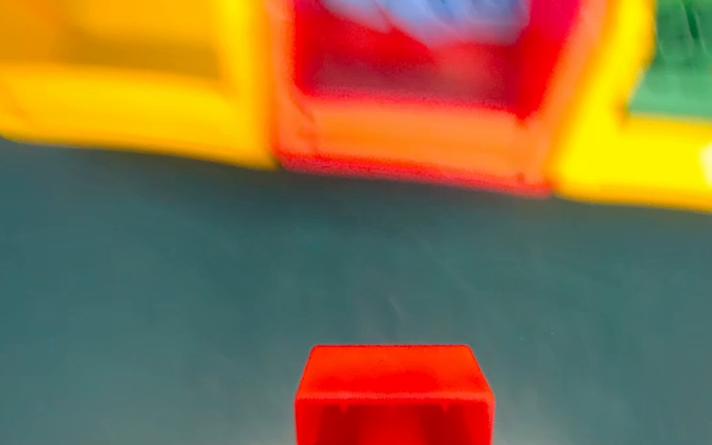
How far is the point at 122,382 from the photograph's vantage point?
0.228 m

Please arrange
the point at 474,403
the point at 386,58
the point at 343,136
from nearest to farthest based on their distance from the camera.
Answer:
the point at 474,403
the point at 343,136
the point at 386,58

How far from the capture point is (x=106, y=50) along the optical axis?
0.749ft

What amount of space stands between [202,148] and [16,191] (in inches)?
4.24

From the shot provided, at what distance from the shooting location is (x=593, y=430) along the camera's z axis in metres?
0.220

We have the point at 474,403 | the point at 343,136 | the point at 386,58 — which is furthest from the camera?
the point at 386,58

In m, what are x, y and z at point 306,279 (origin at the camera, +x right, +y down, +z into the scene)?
(-0.024, 0.026, 0.226)

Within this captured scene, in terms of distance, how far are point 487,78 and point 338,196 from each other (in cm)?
9.2

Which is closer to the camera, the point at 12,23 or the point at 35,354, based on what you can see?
the point at 12,23

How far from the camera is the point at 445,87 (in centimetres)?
21.4

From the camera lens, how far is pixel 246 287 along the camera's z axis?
0.227 meters

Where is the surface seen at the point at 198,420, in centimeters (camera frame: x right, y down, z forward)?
(-7.5, 8.8, 22.6)

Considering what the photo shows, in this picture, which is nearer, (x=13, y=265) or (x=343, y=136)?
(x=343, y=136)

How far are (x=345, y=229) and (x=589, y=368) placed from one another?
13.8cm

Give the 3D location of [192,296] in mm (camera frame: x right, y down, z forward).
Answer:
(-79, 34, 228)

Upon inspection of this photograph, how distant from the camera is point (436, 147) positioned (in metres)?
0.181

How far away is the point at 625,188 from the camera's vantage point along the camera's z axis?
0.187 m

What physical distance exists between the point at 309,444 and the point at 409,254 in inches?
6.05

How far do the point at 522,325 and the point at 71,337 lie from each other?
8.70 inches

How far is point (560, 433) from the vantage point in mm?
220

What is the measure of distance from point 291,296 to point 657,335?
0.185m

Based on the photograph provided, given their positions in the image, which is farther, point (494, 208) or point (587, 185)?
point (494, 208)

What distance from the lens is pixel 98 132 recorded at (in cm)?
19.7
